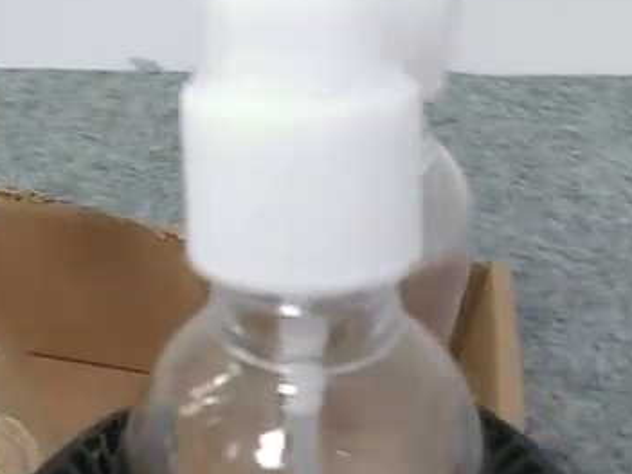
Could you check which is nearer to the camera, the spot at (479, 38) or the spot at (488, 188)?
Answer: spot at (488, 188)
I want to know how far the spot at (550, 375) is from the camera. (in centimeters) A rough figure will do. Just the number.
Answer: 22
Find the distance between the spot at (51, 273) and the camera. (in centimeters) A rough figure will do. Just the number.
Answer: 19
